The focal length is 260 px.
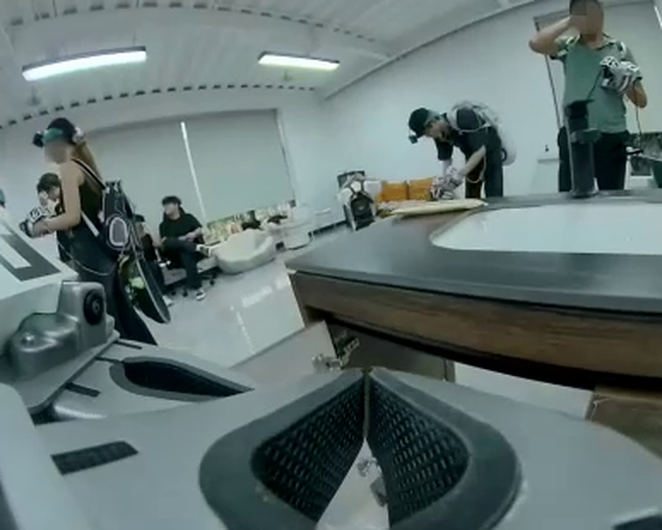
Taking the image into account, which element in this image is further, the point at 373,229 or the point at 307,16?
the point at 307,16

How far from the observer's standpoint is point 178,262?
10.364ft

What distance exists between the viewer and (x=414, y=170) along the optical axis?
3.792 metres

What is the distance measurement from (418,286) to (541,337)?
0.110 meters

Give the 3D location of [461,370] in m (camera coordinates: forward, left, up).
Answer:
(1.023, -0.562, -0.478)

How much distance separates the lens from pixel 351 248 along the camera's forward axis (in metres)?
0.387

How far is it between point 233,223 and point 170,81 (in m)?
2.387

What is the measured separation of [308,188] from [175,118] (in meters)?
2.600

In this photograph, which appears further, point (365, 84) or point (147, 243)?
point (365, 84)

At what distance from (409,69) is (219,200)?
145.37 inches

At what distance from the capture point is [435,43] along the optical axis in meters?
2.750

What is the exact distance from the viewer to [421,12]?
7.418 ft

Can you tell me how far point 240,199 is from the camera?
432.1cm

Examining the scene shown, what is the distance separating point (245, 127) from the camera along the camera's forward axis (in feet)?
13.506

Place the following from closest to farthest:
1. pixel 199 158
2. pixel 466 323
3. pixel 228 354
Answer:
1. pixel 466 323
2. pixel 228 354
3. pixel 199 158

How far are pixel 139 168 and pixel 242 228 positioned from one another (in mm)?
1853

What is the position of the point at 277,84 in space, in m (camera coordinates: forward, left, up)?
(3.987, 1.024, 3.168)

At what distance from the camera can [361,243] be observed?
0.405 metres

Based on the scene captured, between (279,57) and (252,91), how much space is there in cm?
176.0

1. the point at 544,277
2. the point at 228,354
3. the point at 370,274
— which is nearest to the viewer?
the point at 544,277

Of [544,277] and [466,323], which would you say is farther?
[466,323]

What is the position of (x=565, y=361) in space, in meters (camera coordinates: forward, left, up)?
(0.141, -0.169, -0.076)

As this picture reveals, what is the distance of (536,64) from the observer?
6.591ft
